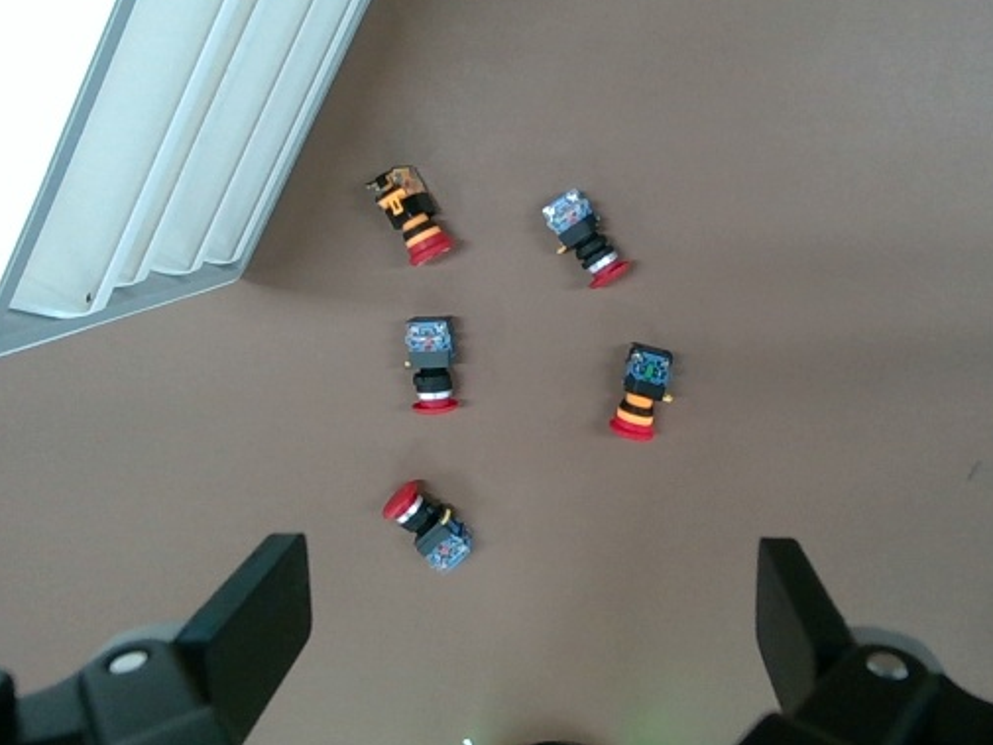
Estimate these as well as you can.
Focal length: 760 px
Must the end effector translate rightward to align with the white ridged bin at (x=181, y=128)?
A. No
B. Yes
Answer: A.
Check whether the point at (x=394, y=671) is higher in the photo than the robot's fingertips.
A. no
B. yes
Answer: A.
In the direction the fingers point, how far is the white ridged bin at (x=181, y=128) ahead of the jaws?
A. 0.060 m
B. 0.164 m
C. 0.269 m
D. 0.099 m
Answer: C.
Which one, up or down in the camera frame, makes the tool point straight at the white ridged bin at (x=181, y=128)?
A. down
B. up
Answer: B.
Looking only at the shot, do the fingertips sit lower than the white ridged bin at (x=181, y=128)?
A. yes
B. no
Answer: A.
